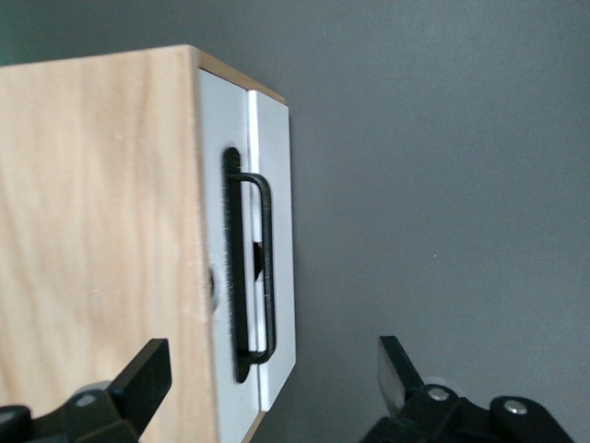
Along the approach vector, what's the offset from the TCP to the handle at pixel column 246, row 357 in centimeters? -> 14.7 centimeters ahead.
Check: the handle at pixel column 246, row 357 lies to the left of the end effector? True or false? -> True.
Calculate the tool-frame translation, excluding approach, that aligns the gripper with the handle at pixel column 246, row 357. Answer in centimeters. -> Move the gripper 3.6 centimeters to the left and 6.8 centimeters down.
